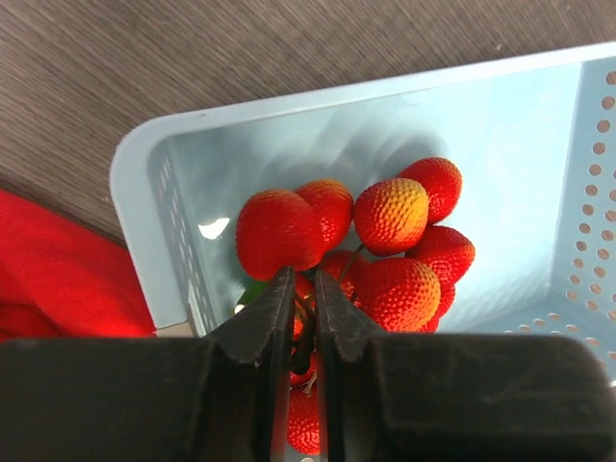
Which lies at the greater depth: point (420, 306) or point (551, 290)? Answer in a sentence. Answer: Between point (420, 306) and point (551, 290), the more distant from the lens is point (551, 290).
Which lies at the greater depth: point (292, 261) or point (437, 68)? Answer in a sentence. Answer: Between point (292, 261) and point (437, 68), the more distant from the lens is point (437, 68).
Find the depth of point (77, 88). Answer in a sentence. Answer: Along the camera's viewing axis, point (77, 88) is 16.2 cm out.
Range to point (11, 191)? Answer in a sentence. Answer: Point (11, 191) has a depth from the camera of 16.7 cm.
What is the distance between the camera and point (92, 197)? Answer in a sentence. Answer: Relative to the camera, point (92, 197) sits at a depth of 17.9 cm.
